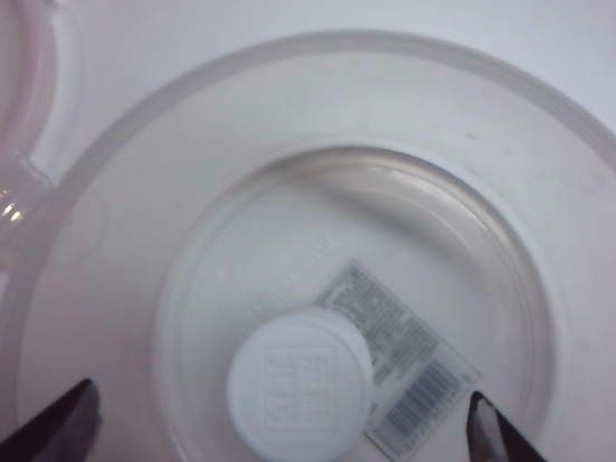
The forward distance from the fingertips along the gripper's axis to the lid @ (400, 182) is 10 centimeters.
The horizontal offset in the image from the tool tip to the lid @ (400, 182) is 3 centimeters to the right.
